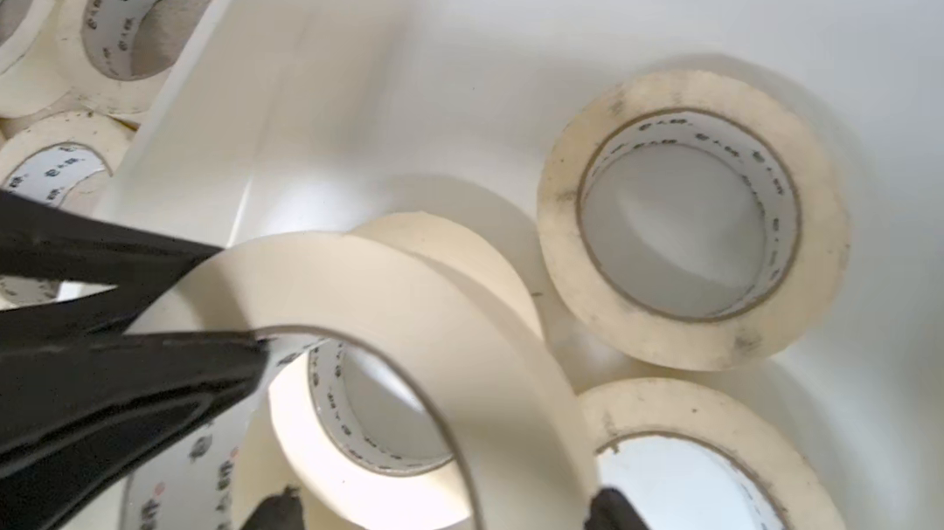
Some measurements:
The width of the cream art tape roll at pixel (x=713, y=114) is 11.2 cm.
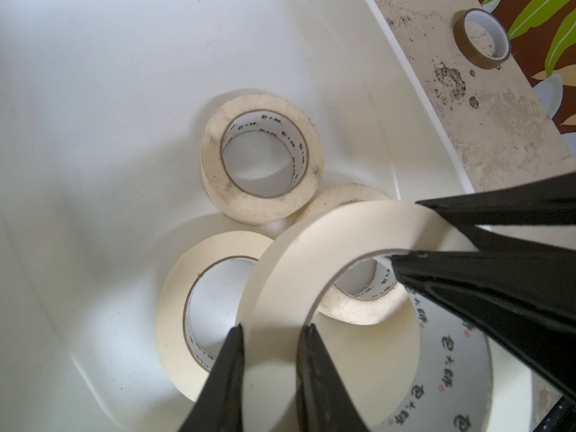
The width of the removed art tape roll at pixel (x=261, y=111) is 11.1 cm.
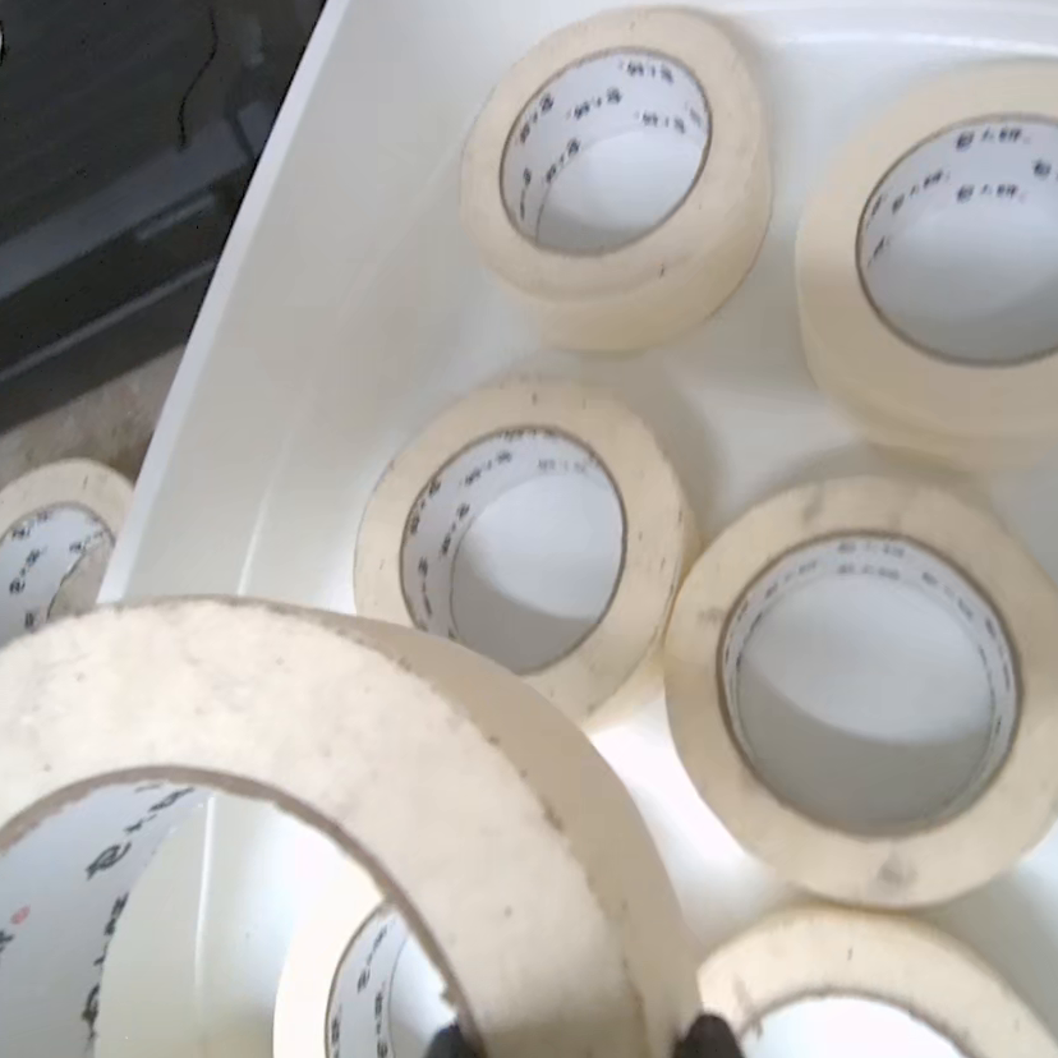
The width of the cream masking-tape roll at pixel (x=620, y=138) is 10.9 cm.
